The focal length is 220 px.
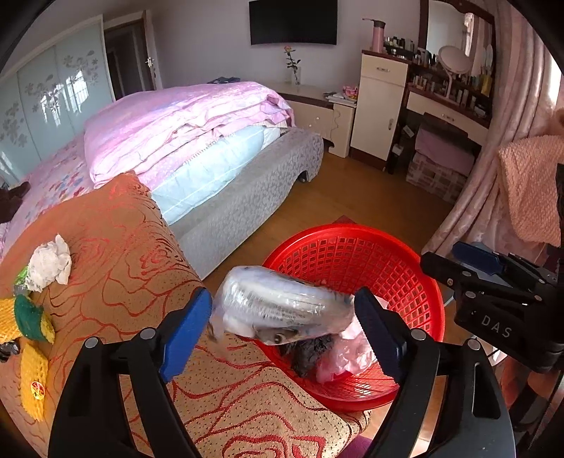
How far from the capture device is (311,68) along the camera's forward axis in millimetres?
1429

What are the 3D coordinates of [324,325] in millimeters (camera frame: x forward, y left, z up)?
(106, -22, -47)

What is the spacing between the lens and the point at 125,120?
569mm

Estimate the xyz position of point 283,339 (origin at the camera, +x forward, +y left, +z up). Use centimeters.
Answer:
(10.3, -0.1, -5.4)

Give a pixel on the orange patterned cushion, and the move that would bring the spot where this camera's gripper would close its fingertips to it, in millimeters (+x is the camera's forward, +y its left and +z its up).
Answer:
(116, 253), offset (42, 165, 16)

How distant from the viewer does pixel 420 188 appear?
1.224m

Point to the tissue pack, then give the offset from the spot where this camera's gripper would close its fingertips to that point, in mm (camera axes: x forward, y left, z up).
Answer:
(282, 307), offset (-30, -1, 0)

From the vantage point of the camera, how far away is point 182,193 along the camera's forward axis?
658 millimetres

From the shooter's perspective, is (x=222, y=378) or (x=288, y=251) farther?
(x=288, y=251)

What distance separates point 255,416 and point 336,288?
24.7 cm

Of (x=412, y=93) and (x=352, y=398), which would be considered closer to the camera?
(x=352, y=398)

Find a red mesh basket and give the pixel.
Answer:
[420,282]

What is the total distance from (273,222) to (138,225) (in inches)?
32.42

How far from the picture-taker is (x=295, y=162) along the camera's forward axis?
38.31 inches

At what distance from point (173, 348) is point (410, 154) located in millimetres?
1607

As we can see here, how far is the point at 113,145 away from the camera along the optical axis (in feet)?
1.497

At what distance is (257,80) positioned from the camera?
6.094ft

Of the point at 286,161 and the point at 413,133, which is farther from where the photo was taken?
the point at 413,133

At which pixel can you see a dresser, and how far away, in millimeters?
(381,105), 1035 millimeters

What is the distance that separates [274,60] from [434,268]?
2.226 metres

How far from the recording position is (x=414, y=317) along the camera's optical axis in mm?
213

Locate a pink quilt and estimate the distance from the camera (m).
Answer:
(183, 119), 0.581 m
